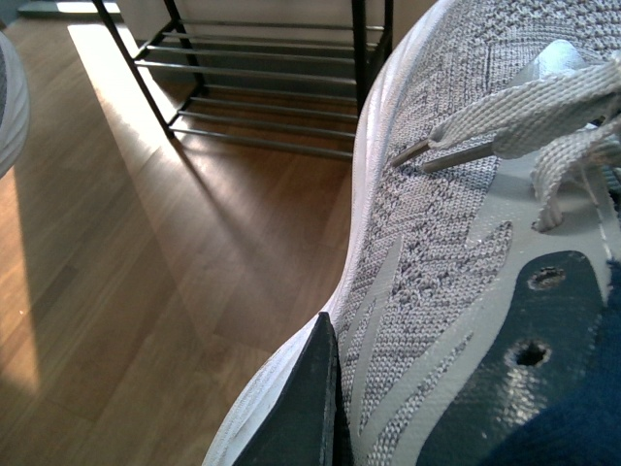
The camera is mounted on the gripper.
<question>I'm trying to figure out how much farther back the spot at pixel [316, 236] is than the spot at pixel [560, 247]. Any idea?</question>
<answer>Approximately 27.1 inches</answer>
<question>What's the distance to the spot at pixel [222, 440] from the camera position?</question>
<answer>Approximately 4.1 inches</answer>
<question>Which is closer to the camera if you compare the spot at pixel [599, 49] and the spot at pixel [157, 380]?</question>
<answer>The spot at pixel [599, 49]</answer>
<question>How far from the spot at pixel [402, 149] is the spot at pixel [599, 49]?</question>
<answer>Approximately 2.0 inches</answer>
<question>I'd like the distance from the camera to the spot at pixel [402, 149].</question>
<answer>Approximately 4.1 inches</answer>
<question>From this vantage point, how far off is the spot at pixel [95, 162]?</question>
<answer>Approximately 39.1 inches</answer>
